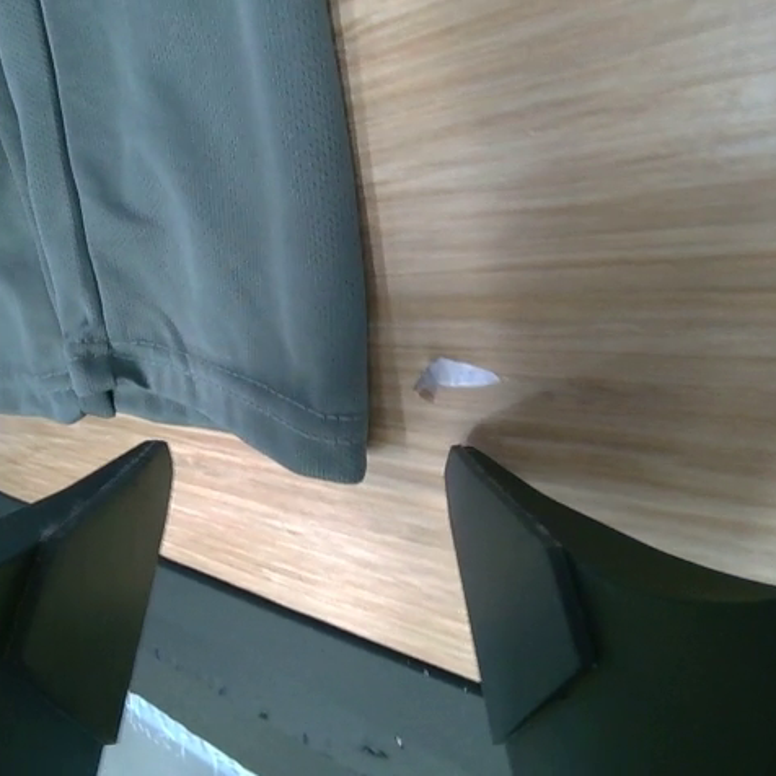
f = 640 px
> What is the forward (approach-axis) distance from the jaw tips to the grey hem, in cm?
2.9 centimeters
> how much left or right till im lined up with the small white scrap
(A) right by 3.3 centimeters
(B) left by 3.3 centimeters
A
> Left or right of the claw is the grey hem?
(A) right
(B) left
B
